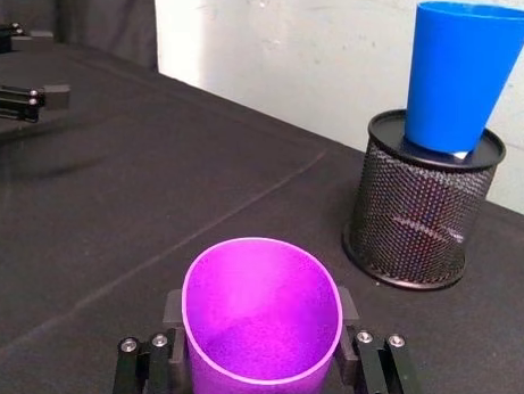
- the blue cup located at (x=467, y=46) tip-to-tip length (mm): 93
